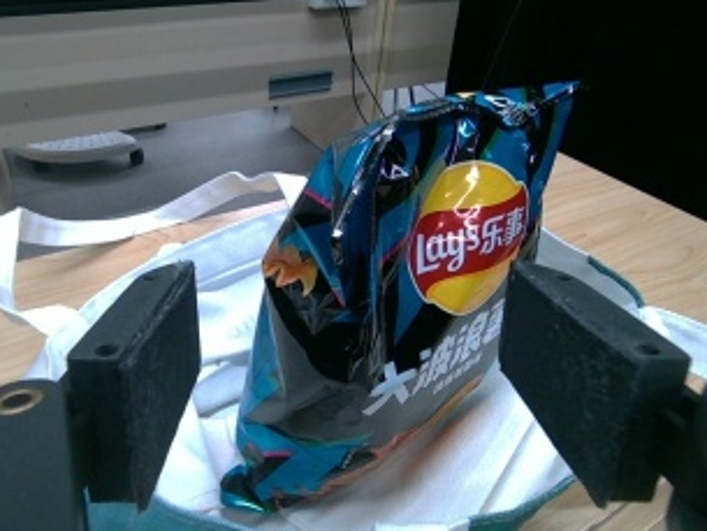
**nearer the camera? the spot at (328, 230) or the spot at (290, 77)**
The spot at (328, 230) is in front.

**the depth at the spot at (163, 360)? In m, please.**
Somewhere near 0.079 metres.

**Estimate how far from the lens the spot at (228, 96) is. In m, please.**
The spot at (228, 96) sits about 1.381 metres away.

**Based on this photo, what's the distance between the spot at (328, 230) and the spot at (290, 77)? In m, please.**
Estimated: 1.388 metres.

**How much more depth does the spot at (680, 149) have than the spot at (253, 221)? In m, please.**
Around 0.901 metres deeper.

